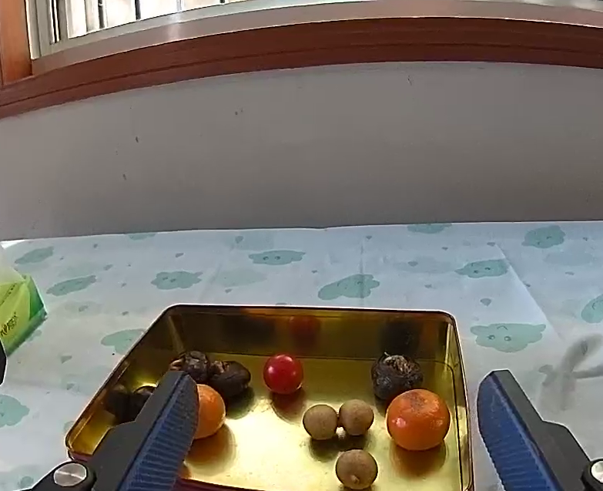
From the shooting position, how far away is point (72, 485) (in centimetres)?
7.0

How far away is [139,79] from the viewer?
2.380 ft

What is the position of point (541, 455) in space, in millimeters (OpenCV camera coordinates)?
(45, 41, 76)

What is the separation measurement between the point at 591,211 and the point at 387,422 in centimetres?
59.2

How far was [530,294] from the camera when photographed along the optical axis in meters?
0.430

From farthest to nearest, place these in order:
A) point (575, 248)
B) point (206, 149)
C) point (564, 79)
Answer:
point (206, 149)
point (564, 79)
point (575, 248)

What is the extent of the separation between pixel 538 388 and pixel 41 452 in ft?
1.222

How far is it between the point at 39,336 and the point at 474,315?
445 millimetres

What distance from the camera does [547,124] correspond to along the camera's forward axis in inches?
25.13

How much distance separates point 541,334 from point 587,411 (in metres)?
0.097

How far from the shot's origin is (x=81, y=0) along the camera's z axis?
2.946ft

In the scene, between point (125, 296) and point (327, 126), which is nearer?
point (125, 296)

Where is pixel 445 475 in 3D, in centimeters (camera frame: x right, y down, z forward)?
(8.6, 14.1, 25.6)

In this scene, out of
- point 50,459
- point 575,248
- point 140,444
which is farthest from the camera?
point 575,248

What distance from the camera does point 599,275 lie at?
452mm

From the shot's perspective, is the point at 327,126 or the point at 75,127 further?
the point at 75,127

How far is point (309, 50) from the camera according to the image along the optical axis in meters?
0.662

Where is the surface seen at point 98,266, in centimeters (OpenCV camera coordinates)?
(-27.7, 2.7, 60.4)

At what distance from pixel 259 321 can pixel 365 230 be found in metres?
0.283

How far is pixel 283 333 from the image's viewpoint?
380mm

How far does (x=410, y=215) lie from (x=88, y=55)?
65.0 centimetres

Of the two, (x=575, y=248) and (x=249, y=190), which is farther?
(x=249, y=190)

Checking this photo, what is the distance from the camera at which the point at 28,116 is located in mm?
794
